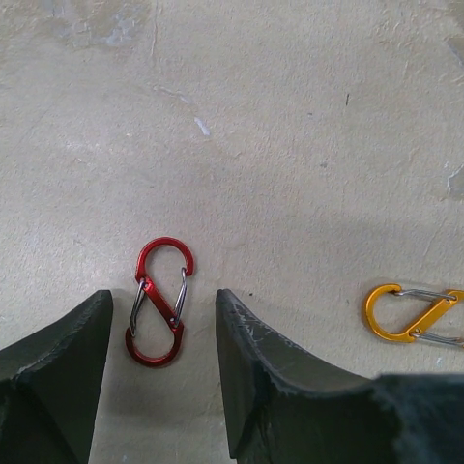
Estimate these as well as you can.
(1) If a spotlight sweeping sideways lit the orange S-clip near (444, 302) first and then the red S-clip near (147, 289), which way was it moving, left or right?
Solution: left
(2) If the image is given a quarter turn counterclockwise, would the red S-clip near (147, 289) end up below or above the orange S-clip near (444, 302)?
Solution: below
